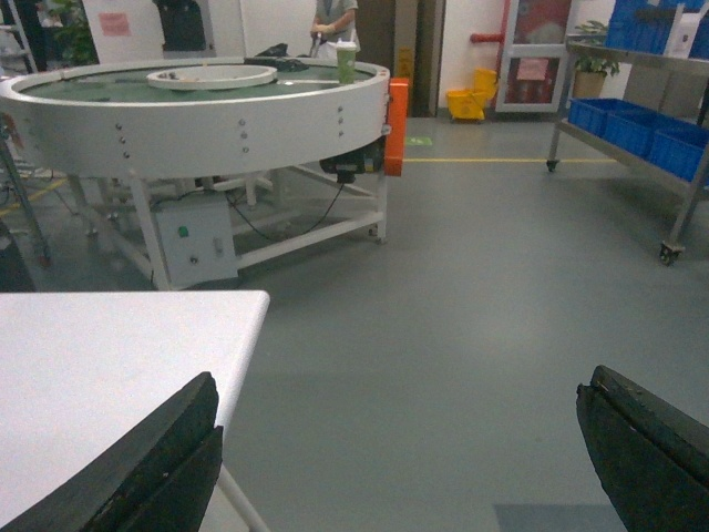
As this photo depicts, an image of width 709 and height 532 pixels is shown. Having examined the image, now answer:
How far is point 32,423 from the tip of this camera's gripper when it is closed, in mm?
467

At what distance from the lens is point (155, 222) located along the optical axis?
1.614m

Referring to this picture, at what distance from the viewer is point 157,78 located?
201.4 cm

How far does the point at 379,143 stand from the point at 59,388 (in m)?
1.800

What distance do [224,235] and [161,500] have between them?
67.61 inches

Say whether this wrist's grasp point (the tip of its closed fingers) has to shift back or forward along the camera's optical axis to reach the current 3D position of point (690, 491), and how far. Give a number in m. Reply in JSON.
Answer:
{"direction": "back", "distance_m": 0.029}

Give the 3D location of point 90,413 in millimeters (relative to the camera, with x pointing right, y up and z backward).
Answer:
(-265, -132, -430)

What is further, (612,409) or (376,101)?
(376,101)

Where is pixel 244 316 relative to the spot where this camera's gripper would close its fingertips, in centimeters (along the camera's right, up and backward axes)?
(-16.0, -2.6, -46.2)

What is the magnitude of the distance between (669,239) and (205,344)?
7.916 feet

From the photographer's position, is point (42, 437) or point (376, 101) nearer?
point (42, 437)

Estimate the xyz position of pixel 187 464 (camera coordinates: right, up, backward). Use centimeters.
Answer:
(-3.5, -3.7, -8.8)

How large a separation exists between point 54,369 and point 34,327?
101 mm

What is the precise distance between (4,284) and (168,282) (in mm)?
573

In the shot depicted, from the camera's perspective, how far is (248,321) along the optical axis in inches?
21.80

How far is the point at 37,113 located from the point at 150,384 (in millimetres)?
1443

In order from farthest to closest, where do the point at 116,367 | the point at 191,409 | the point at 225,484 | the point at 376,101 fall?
the point at 376,101, the point at 225,484, the point at 116,367, the point at 191,409

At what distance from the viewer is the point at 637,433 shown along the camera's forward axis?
8.4cm

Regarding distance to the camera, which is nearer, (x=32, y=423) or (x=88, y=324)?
(x=32, y=423)

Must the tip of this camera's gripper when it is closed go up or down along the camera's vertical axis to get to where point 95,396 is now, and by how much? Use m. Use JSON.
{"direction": "down", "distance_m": 0.097}

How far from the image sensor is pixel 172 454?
0.083 m

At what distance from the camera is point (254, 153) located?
1.532m

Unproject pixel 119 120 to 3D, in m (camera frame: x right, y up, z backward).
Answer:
(-0.768, 0.494, -1.392)

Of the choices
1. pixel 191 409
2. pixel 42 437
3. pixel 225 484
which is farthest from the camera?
pixel 225 484

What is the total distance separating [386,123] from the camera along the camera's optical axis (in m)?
2.035

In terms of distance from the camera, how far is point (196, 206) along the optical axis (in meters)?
1.622

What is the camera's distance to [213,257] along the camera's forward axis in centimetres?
173.5
